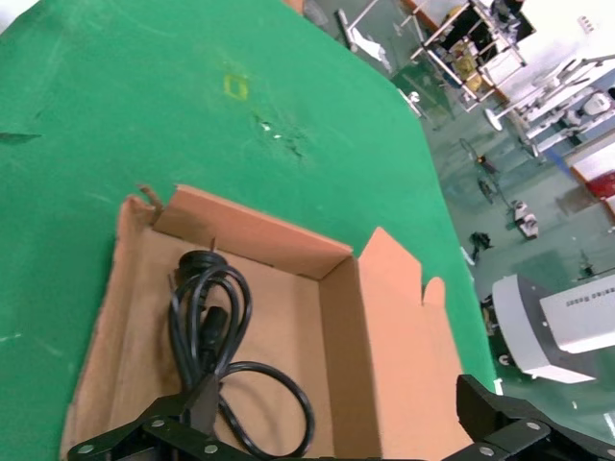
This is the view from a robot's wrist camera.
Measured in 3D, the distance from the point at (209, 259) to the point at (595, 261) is 563 cm.
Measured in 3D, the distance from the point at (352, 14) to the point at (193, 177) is 382 cm.
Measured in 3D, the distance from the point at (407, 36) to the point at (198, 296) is 487 cm.
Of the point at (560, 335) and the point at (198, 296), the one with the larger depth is the point at (560, 335).
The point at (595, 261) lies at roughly 459 cm from the camera.
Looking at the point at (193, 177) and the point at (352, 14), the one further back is the point at (352, 14).
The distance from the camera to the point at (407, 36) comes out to 436 cm.
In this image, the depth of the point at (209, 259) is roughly 28 cm.
